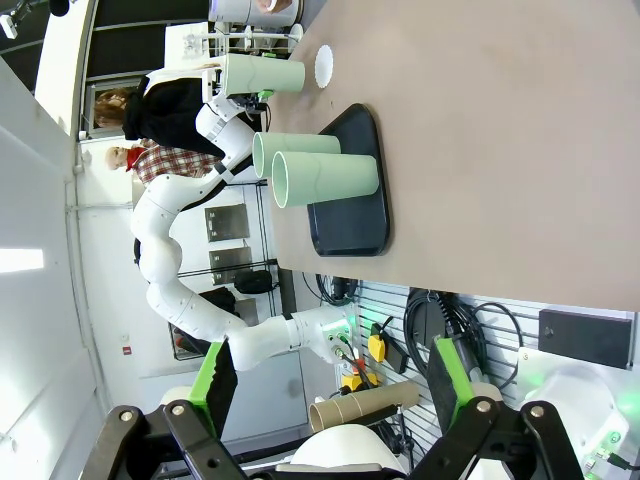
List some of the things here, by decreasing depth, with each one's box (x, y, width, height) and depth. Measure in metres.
1. brown cardboard tube: [309, 381, 110, 52]; 0.716 m
2. white round lid: [315, 45, 18, 43]; 0.692 m
3. black tray: [308, 104, 82, 152]; 0.672 m
4. black box: [539, 309, 93, 60]; 0.345 m

